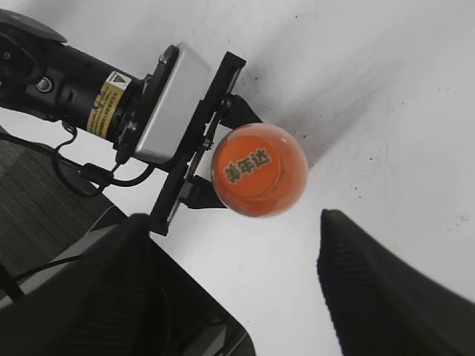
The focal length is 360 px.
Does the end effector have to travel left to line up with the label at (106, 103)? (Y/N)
Y
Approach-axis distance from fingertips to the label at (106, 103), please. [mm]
168mm
